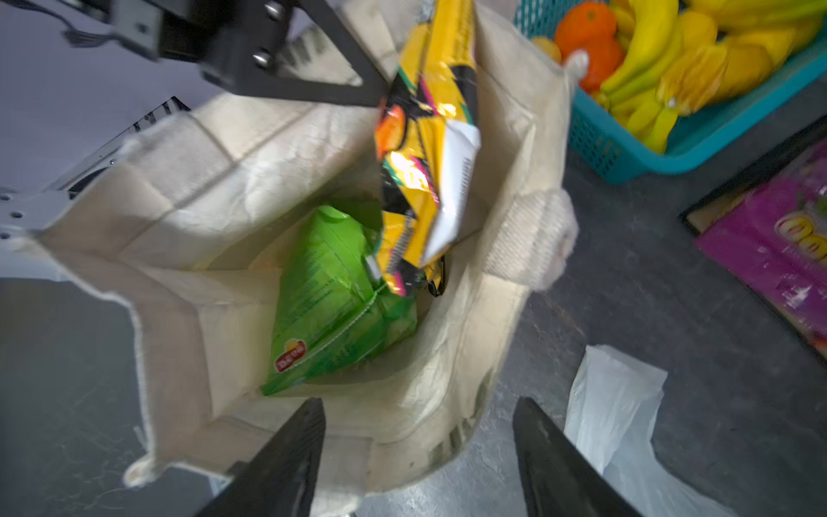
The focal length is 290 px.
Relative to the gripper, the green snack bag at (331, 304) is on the left.
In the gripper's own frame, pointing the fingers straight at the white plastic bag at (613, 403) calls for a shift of 17.4 centimeters right and 14.2 centimeters down.
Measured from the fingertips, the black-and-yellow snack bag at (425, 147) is 10.3 centimeters away.
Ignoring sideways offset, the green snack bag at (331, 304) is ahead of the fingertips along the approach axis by 11.7 centimeters.
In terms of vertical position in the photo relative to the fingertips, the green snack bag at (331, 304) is further up.
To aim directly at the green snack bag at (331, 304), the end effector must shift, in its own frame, down.
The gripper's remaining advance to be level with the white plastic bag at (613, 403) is 10.8 centimeters.
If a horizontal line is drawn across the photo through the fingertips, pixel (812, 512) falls below it.
